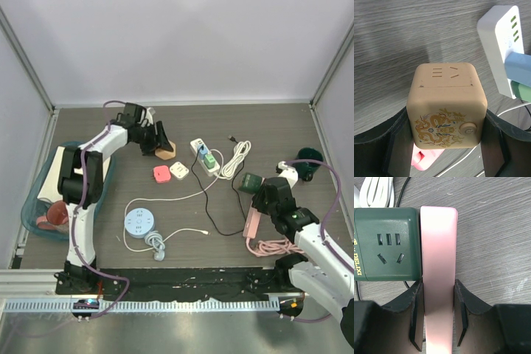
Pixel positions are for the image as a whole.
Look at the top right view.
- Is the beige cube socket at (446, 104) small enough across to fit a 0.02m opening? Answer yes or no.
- no
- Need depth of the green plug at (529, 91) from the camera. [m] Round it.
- 0.23m
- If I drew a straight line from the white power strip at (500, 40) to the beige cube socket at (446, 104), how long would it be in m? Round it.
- 0.13m
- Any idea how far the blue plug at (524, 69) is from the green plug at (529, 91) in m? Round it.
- 0.05m
